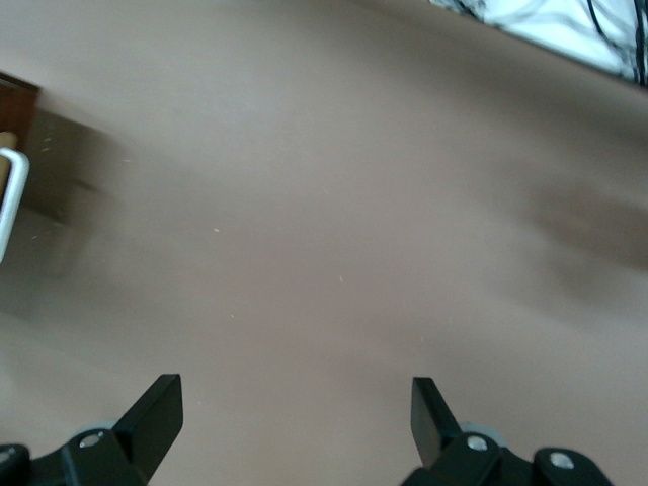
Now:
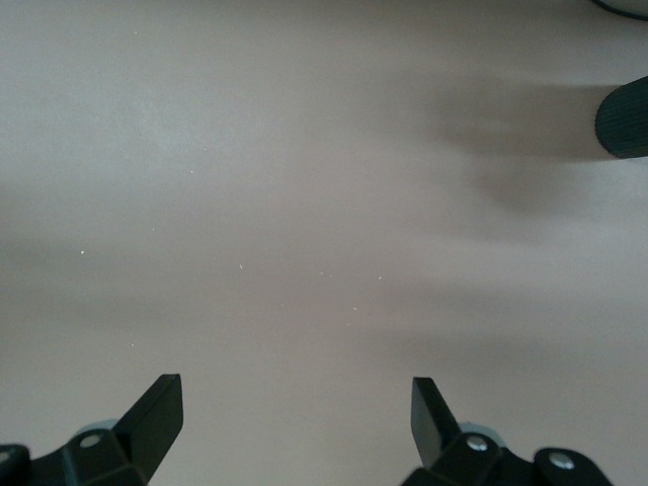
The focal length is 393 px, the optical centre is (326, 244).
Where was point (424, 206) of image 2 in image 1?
[503, 271]
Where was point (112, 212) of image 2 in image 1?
[250, 201]
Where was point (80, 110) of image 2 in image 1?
[251, 115]
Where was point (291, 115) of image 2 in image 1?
[418, 168]
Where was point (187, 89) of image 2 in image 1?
[342, 123]
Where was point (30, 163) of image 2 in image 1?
[198, 144]
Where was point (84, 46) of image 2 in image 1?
[271, 66]
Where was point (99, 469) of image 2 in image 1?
on the gripper
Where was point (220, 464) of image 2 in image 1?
[268, 430]
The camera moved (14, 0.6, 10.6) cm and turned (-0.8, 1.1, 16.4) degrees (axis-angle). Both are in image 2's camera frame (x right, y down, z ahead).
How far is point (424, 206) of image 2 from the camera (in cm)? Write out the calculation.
In image 1: (503, 271)
Lens distortion: small
Corrected for the turn = (503, 271) rotated by (0.8, -1.1, -16.4) degrees = (494, 216)
Disparity in x = 494 - 424 = 70 px
Pixels from centre = 494 - 326 = 168 px
Depth = (focal length * move right - pixels from centre * move ahead) / disparity = (393 * 14 - 168 * 10.6) / 70 = (5502 - 1780.8) / 70 = 3721.2 / 70 = 53.2 cm
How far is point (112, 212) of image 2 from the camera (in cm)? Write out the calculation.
In image 1: (250, 201)
Lens distortion: small
Corrected for the turn = (250, 201) rotated by (0.8, -1.1, -16.4) degrees = (232, 220)
Disparity in x = 232 - 112 = 120 px
Pixels from centre = 232 - 326 = -94 px
Depth = (focal length * move right - pixels from centre * move ahead) / disparity = (393 * 14 - (-94) * 10.6) / 120 = (5502 - (-996.4)) / 120 = 6498.4 / 120 = 54.2 cm
